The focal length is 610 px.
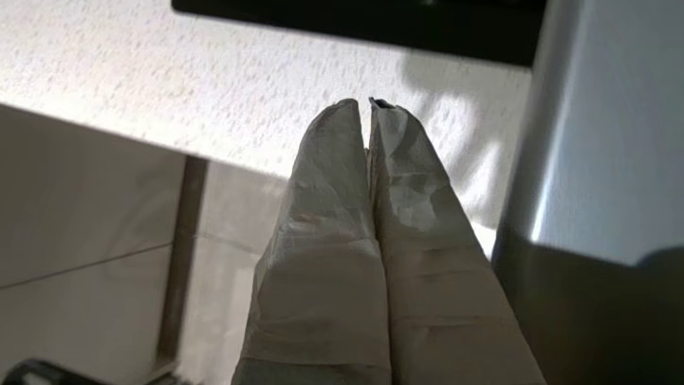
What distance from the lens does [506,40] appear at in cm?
35.2

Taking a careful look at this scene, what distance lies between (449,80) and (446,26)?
0.032 m

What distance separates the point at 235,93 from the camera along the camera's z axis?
0.432 meters

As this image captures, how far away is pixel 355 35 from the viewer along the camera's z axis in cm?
38.9

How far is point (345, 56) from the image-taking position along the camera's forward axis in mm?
395

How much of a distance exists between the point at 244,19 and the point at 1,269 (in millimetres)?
761

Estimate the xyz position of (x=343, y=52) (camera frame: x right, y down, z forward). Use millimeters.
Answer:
(1, -92, 395)

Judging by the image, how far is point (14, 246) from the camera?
969 millimetres

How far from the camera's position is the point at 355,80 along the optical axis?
395 millimetres

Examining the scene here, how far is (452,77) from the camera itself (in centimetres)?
36.9

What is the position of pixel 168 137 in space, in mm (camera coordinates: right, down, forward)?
(-134, -42, 460)

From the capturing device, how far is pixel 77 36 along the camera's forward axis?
0.488 metres

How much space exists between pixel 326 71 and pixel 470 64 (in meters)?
0.095

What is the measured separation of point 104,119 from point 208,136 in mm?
105

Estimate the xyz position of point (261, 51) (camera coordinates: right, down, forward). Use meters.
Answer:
(-0.057, -0.099, 0.420)

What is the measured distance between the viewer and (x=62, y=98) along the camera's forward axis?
0.503 metres
